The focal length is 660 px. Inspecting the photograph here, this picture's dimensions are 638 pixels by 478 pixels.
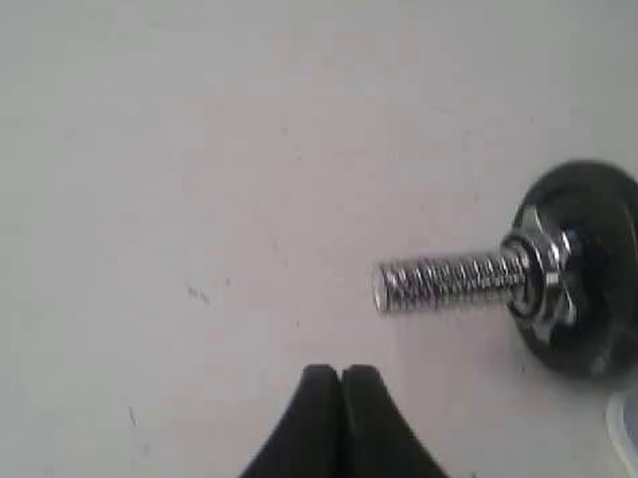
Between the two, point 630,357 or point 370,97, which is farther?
point 370,97

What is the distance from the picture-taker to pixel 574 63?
0.556 m

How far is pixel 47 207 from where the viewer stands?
35.0 cm

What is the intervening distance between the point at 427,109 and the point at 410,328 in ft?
0.676

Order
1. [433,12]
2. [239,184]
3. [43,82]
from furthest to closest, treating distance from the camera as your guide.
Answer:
[433,12] → [43,82] → [239,184]

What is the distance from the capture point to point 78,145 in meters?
0.394

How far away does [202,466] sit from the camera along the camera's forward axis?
0.824 ft

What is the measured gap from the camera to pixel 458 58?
544 mm

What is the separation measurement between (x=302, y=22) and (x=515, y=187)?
0.268 metres

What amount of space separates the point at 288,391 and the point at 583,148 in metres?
0.276

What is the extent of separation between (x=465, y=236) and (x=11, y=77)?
31.7 centimetres

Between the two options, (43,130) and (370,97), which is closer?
(43,130)

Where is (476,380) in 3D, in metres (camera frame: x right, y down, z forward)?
(0.070, 0.063, 0.295)

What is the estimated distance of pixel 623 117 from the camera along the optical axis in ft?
1.575

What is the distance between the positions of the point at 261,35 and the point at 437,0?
209 millimetres

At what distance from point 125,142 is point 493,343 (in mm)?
243

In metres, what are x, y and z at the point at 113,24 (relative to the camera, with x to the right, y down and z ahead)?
(-0.162, -0.169, 0.527)

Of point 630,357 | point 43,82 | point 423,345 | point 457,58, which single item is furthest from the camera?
point 457,58

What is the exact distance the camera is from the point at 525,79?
51.9cm

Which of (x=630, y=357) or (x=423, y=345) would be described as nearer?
(x=630, y=357)

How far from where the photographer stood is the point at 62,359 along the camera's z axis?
0.923 feet

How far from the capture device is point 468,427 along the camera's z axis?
0.906 ft

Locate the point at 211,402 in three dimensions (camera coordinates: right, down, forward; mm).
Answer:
(-44, 67, 272)
